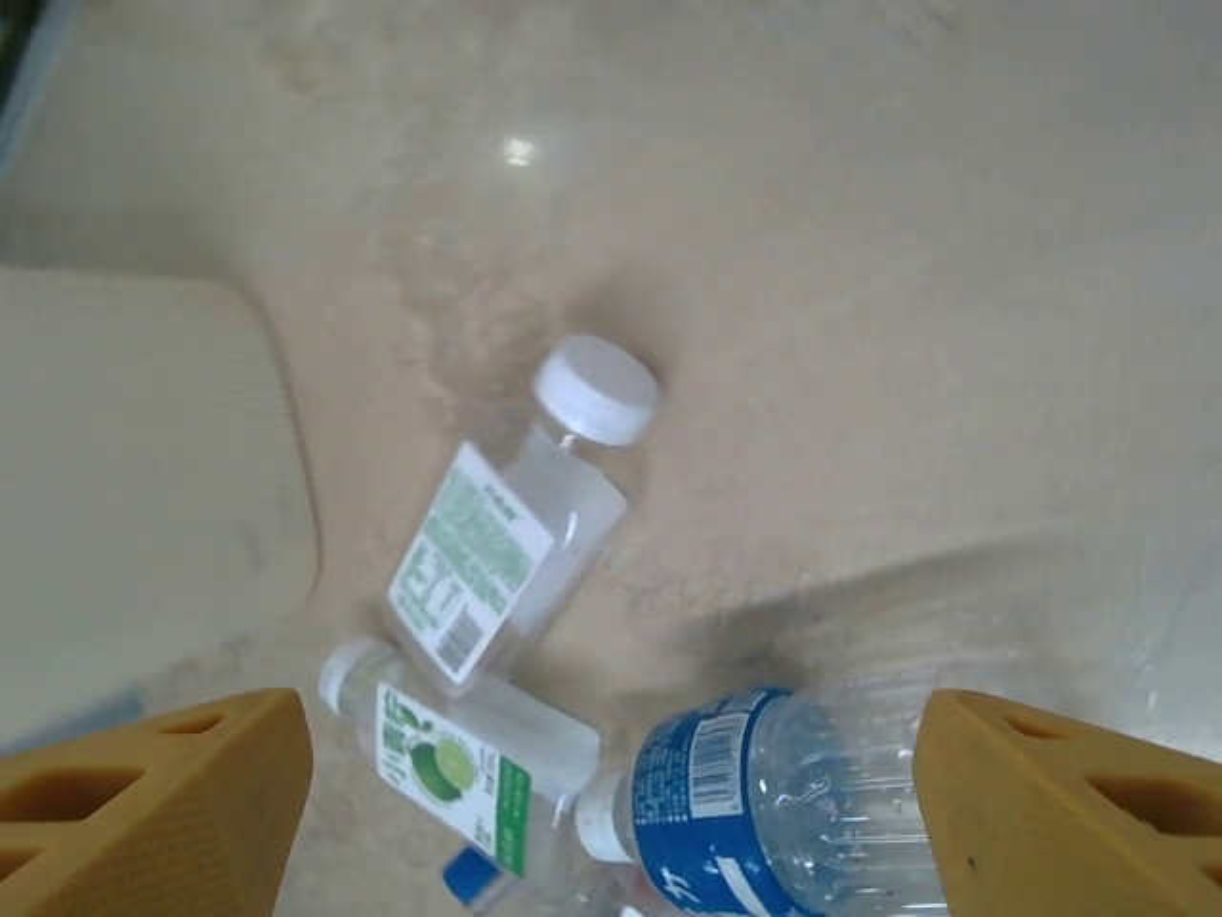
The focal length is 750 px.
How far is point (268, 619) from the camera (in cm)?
42.4
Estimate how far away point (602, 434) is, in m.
0.25
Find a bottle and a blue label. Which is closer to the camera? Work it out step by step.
Bottle: at (527, 501), depth ≈ 26.5 cm
Blue label: at (701, 854), depth ≈ 21.5 cm
Compare the depths: 21.5 < 26.5
Closer to the camera: blue label
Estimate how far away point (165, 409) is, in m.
0.35
